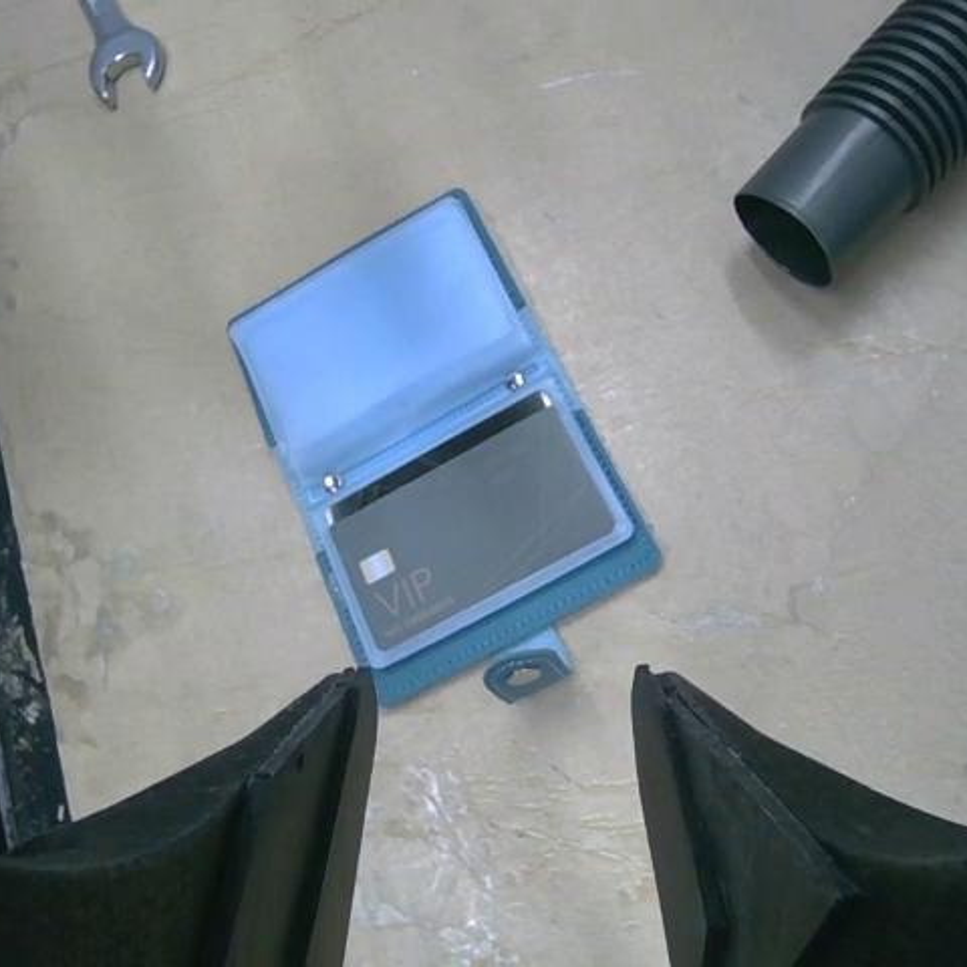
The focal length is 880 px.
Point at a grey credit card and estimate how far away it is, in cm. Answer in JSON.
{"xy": [490, 512], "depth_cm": 28.2}
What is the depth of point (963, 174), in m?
0.279
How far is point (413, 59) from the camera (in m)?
0.345
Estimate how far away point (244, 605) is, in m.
0.308
